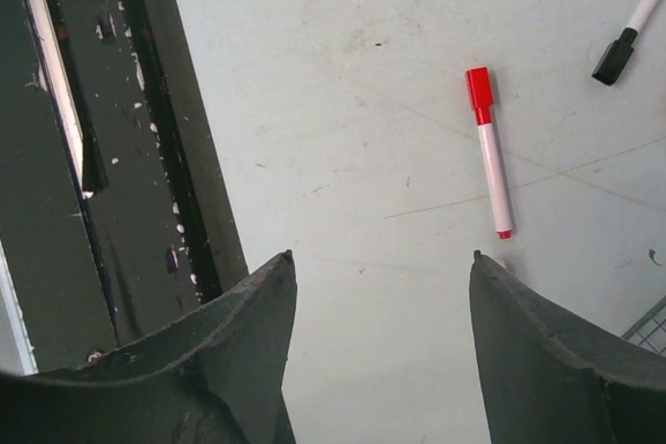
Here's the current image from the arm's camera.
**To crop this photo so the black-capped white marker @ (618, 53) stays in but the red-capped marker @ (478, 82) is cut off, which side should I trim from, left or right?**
left

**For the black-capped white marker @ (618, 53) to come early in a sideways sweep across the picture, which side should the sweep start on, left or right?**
right

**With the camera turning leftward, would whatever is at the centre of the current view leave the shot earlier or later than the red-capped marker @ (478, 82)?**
later

